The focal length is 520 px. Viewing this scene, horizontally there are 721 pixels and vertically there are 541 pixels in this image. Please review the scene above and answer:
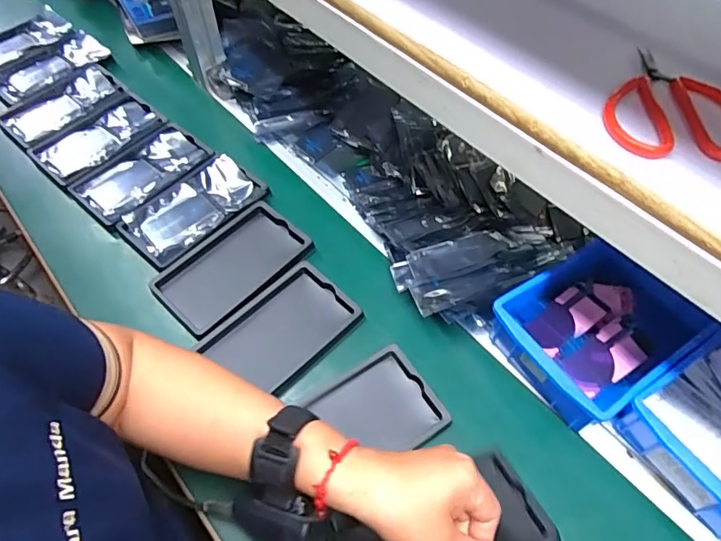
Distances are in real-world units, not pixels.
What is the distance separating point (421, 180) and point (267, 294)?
8.65 inches

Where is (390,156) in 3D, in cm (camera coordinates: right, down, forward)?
(3.7, -14.0, 63.5)

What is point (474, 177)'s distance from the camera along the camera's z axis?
0.572 metres

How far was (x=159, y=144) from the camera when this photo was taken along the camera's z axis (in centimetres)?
65.6

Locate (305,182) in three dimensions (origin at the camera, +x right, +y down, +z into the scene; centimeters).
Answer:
(-6.8, -10.9, 64.0)

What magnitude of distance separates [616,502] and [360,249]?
34.1 cm

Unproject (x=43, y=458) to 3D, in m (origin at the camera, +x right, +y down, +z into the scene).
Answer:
(-0.157, 0.093, 0.252)

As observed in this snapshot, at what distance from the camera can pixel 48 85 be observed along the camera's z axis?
0.725m

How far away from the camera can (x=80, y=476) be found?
10.55 inches

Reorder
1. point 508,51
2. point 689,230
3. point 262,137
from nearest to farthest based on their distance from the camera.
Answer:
1. point 689,230
2. point 508,51
3. point 262,137

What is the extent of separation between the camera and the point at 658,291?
0.554m

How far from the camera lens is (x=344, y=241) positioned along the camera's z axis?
1.926 ft

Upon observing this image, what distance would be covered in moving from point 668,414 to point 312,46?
24.14 inches

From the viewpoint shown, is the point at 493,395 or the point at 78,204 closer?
the point at 493,395

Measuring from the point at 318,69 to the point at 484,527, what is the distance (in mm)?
588

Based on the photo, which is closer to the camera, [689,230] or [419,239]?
[689,230]

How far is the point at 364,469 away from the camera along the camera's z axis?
13.42 inches

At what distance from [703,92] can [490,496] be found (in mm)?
316

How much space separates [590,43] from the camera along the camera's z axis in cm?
42.3

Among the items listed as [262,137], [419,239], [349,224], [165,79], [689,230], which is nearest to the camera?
[689,230]

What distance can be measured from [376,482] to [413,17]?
394mm

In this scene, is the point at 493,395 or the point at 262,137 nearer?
the point at 493,395

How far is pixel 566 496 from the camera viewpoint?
438 millimetres
